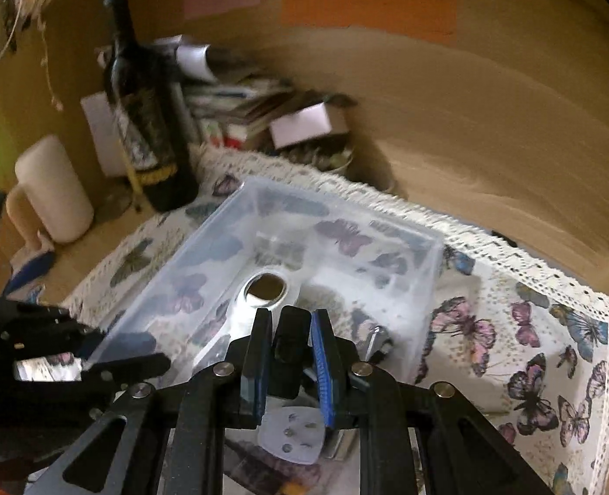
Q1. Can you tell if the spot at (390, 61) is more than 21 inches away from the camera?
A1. No

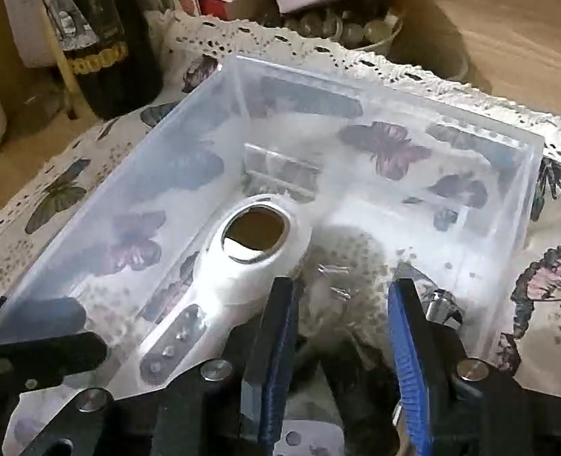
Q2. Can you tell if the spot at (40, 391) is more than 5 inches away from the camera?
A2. Yes

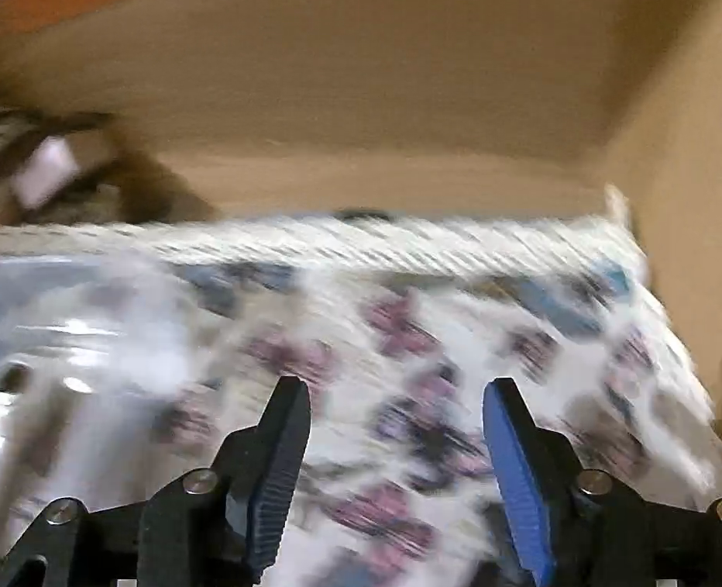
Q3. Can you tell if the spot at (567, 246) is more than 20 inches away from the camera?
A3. No

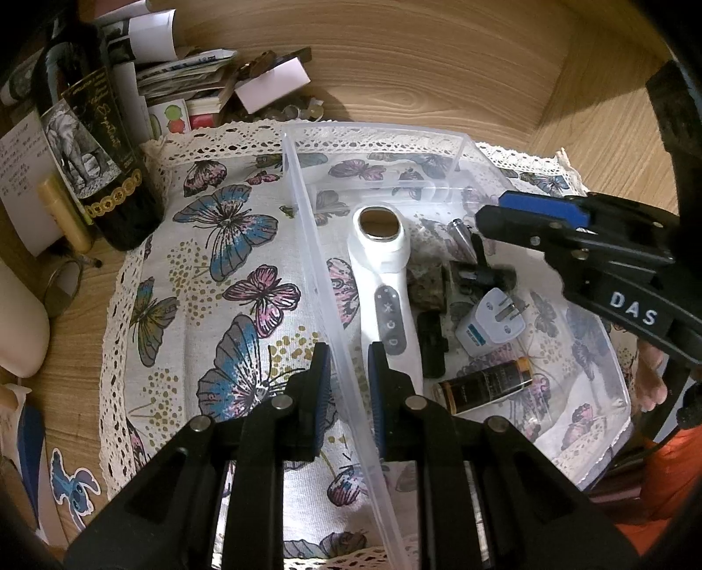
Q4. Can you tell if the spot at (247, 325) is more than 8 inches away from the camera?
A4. No

